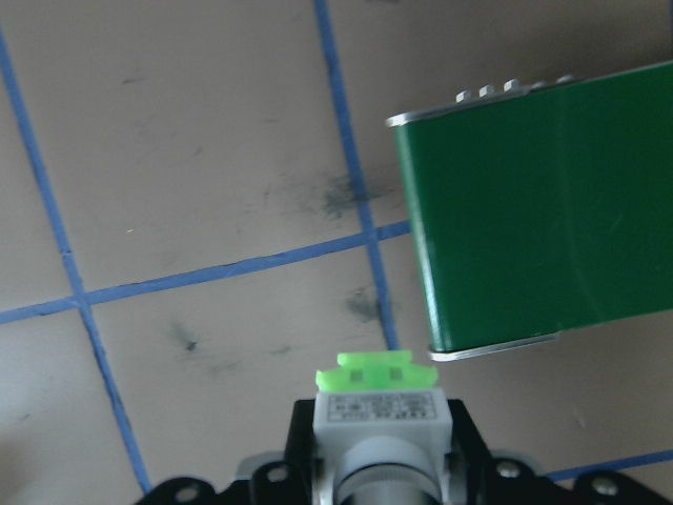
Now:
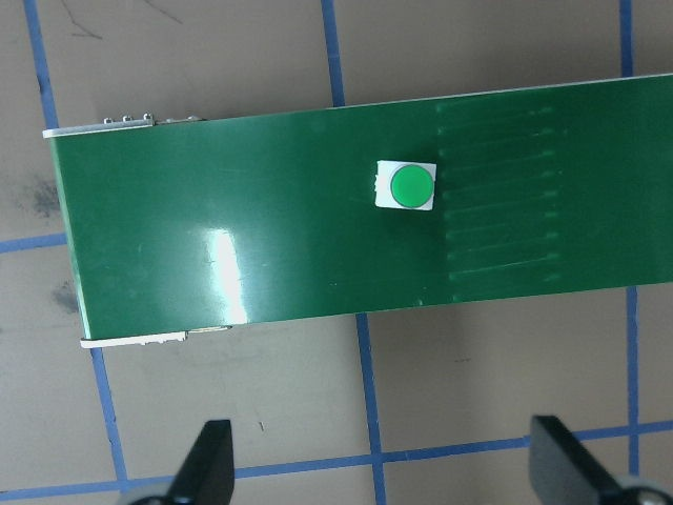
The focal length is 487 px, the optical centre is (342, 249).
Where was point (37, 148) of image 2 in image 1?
[324, 142]
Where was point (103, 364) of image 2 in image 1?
hidden
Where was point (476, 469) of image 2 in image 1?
out of view
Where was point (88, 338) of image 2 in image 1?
[447, 350]
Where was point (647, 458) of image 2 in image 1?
out of view
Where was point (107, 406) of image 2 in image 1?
hidden
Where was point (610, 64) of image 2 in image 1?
out of view
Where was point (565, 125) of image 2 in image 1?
out of view
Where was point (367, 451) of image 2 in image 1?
out of view
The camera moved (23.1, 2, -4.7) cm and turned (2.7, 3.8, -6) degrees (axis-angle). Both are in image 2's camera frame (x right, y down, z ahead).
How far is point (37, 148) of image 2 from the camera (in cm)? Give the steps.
Same point in image 1: (324, 142)
Lens distortion: small
With the camera's turn undone = (324, 142) rotated by (-2.7, -3.8, 6) degrees = (302, 162)
Disparity in x = 302 − 37 = 265 px
Pixels from centre = 302 − 342 = -40 px
Depth = (focal length × move right − pixels from centre × move ahead) / disparity = (487 × 23.1 − (-40) × (-4.7)) / 265 = (11249.7 − 188) / 265 = 11061.7 / 265 = 41.7 cm
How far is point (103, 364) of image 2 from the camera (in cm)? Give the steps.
Same point in image 1: hidden, so can't triangulate
Estimated depth ≈ 44.2 cm
